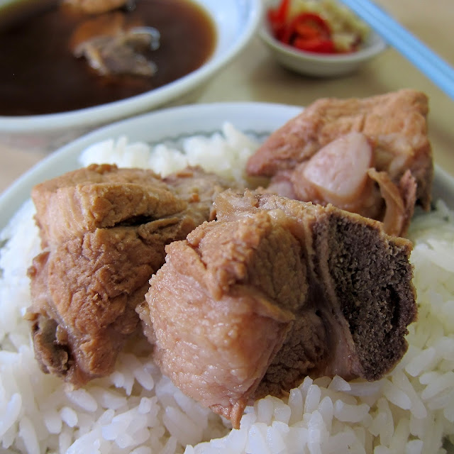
The small white dish at pixel x=320, y=59 and the spot at x=251, y=322: which is further from the camera? Return JSON.
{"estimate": "small white dish at pixel x=320, y=59"}
What distance is there between the spot at x=56, y=301 and the small white dish at pixel x=320, y=59 in metres? Return JSON.
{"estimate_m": 0.252}
Along the viewing direction, how far away is the spot at x=318, y=79 in metres? Return JSON.
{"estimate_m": 0.466}
Compute the depth of the spot at x=56, y=301 in camera coordinates. Report lengths in metres. Return JSON.
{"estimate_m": 0.277}
Range to the spot at x=198, y=201 in metres? Return JSON.
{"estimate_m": 0.296}
